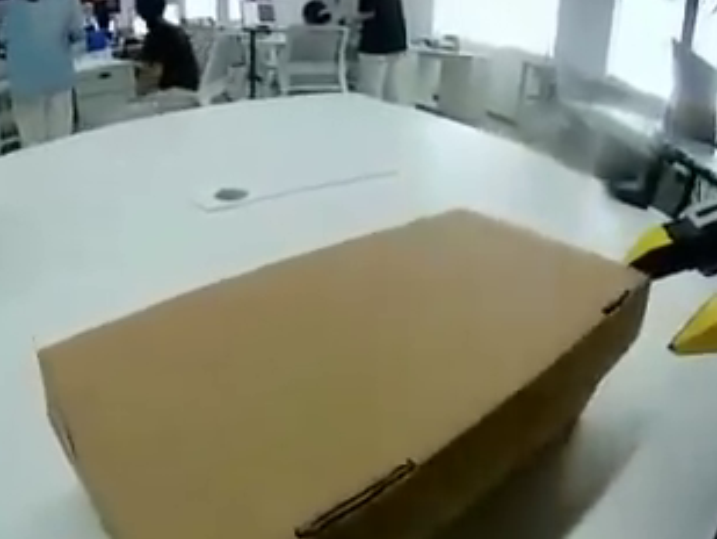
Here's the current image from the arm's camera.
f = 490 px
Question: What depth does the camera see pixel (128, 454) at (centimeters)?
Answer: 11.5 cm

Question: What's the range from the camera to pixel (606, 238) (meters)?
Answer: 0.623 m

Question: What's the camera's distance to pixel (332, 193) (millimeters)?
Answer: 620 mm

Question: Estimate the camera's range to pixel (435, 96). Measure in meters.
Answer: 4.751 m

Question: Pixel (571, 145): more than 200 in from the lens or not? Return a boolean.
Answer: False

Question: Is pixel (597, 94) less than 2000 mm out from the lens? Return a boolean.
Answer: False

